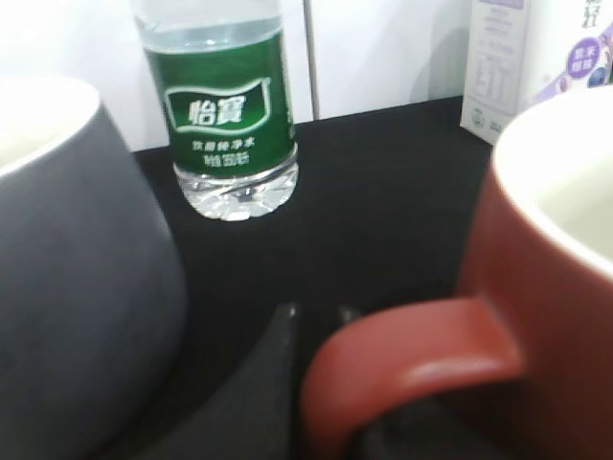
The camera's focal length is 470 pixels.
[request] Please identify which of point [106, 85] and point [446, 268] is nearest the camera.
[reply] point [446, 268]
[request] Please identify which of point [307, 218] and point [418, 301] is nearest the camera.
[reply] point [418, 301]
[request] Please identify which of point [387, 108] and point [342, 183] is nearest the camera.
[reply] point [342, 183]
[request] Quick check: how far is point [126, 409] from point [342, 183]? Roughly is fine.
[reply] about 14 cm
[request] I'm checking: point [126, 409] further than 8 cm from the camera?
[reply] yes
